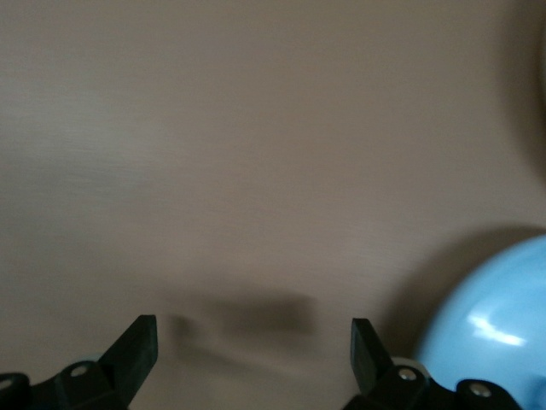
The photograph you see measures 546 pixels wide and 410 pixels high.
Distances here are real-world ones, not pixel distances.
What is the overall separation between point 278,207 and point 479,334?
13.1 centimetres

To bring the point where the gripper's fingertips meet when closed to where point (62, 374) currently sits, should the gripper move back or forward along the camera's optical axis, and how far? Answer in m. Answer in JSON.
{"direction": "back", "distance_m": 0.057}

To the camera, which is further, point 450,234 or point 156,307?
point 450,234

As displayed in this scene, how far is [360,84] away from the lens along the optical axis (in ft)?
0.618

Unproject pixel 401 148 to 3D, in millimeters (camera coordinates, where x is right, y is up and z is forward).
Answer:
(72, 35, 189)

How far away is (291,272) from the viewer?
0.176 m

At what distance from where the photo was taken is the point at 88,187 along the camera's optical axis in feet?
0.545

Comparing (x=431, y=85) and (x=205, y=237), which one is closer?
(x=205, y=237)

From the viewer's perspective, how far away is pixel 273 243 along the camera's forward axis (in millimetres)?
176

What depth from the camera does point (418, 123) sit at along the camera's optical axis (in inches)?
7.53

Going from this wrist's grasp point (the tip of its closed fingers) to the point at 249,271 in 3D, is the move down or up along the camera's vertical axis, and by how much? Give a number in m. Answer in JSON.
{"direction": "up", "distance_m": 0.030}

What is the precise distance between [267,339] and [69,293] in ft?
0.333

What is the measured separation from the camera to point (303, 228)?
0.586 ft

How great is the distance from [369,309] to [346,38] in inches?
6.06

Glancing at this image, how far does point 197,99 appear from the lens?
0.176 m

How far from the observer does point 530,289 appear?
0.185 metres

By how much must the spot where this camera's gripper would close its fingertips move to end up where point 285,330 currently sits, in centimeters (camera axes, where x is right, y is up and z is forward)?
(1.5, -0.2, 0.9)

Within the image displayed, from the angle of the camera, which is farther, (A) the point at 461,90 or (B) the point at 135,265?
(A) the point at 461,90

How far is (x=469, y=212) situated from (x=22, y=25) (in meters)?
0.261

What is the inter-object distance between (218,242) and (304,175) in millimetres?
58

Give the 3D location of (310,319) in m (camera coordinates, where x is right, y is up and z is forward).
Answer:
(0.019, -0.059, 0.176)

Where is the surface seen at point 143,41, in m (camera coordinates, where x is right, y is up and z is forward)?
(-0.070, 0.089, 0.175)

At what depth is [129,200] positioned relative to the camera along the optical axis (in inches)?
6.62

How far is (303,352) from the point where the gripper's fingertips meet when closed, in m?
0.030

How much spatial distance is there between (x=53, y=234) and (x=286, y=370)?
0.136 meters
